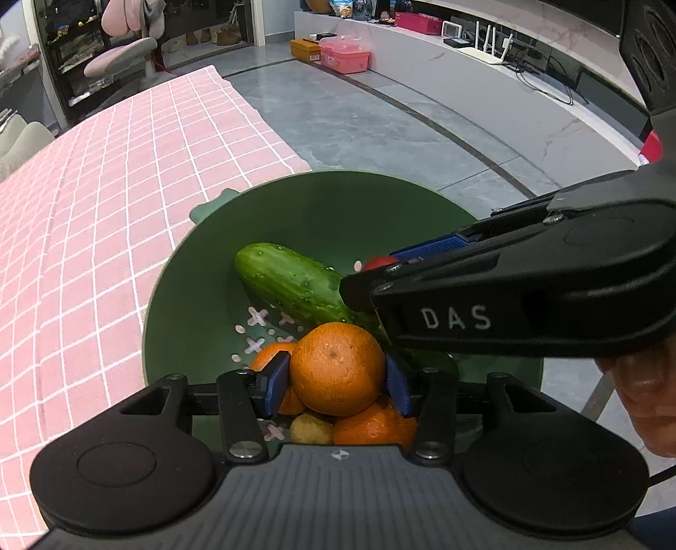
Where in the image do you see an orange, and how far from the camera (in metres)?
(336,366), 0.131 metres

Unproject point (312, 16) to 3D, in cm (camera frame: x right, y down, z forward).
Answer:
(-20.3, -190.9, 165.5)

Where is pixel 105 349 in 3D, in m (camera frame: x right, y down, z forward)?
(-0.193, 0.055, 0.201)

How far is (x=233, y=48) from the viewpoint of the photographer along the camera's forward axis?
202.9cm

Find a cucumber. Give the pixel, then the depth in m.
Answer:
(287, 281), 0.175 m

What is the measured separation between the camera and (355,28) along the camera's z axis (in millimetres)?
1438

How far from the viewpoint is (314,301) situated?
0.565ft

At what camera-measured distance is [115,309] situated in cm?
22.2

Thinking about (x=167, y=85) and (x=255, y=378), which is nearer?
(x=255, y=378)

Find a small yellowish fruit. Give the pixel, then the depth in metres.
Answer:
(311, 430), 0.159 metres

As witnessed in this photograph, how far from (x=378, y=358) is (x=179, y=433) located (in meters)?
0.095

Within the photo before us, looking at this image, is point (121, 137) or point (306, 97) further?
point (306, 97)

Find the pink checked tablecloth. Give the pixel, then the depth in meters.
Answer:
[106, 191], 0.317 meters

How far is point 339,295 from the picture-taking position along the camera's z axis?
17.3 centimetres

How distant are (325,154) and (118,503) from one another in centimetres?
109.8

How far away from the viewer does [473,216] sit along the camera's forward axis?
0.170 metres

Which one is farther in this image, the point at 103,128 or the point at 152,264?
the point at 103,128

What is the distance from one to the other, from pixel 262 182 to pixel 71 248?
9.55 inches

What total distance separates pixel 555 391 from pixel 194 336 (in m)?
0.750

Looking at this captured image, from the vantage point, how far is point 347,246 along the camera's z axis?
0.227m

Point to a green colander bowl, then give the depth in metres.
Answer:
(321, 212), 0.208 metres

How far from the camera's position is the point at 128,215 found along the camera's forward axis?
0.946 feet
